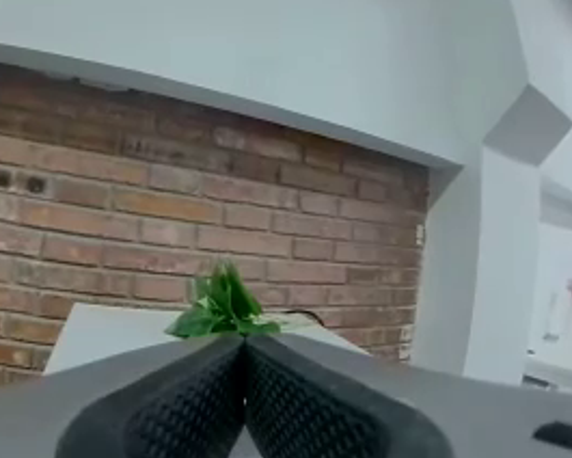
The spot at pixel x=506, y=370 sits 0.931 m from the camera.
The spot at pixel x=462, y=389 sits 0.078 m from the camera.
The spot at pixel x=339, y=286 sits 0.844 m from the camera.
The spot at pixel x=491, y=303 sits 0.863 m from the camera.
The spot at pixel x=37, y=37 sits 0.383 m from the camera.
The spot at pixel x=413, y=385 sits 0.082 m from the camera.
